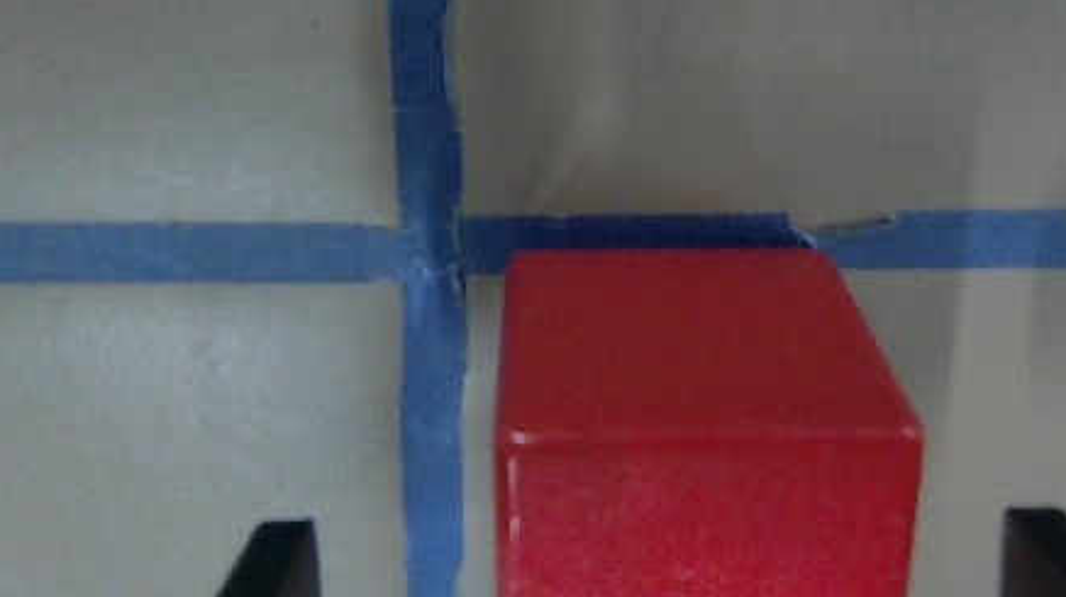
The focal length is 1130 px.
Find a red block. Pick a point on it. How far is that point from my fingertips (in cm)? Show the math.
Where the fingertips would meet: at (651, 539), depth ≈ 16.0 cm
Red block: at (713, 437), depth ≈ 12.9 cm
Ahead = object depth − fingertip depth = 12.9 − 16.0 = -3.1 cm
Right of the fingertips ≈ 0.5 cm
Down from the fingertips ≈ -2.3 cm
Straight-line distance = √(ahead² + right² + down²) = √((-3.1)² + 0.5² + (-2.3)²) = 3.9 cm
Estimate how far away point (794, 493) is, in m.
0.13
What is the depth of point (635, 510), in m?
0.13
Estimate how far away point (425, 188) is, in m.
0.17
